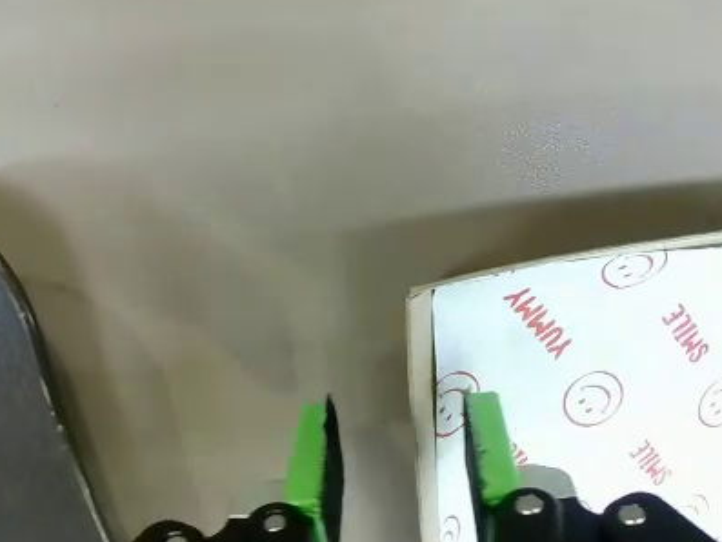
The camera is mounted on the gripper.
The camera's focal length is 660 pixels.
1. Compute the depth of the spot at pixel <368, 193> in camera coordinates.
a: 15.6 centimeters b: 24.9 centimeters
a
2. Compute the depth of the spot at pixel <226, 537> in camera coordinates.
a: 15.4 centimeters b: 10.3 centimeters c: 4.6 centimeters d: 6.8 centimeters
b
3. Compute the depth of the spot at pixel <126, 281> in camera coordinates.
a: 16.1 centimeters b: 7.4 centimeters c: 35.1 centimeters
a
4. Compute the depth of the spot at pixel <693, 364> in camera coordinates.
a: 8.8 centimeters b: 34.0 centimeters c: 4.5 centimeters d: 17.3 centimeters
d
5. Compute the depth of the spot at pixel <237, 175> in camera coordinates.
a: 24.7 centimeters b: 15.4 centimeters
b
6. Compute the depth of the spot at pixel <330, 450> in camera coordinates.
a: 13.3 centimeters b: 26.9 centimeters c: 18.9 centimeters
a
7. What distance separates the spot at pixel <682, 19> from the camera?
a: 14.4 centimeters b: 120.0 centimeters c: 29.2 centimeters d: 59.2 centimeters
a
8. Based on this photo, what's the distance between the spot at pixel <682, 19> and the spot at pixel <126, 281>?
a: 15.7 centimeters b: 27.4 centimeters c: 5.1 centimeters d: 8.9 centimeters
a
